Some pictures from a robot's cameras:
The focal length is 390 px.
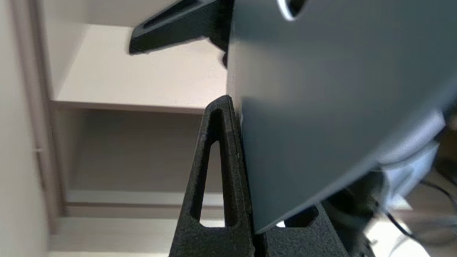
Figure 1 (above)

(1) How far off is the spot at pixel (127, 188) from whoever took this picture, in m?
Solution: about 1.23 meters
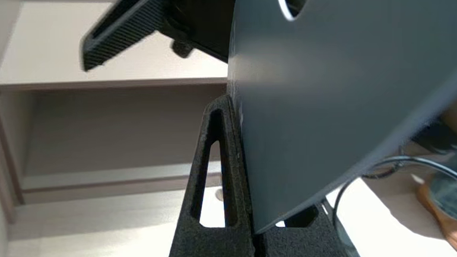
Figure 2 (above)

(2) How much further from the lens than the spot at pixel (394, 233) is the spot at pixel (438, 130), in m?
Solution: about 0.32 meters
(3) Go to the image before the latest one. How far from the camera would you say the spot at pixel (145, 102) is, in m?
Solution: about 0.99 meters
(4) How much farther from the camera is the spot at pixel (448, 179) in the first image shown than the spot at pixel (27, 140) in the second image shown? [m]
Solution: 0.38 meters
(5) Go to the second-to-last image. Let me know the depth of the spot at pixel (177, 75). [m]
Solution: about 1.11 meters
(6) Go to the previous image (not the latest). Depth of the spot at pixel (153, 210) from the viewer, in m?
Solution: about 1.21 meters
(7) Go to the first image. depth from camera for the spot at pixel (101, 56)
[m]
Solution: about 1.12 meters
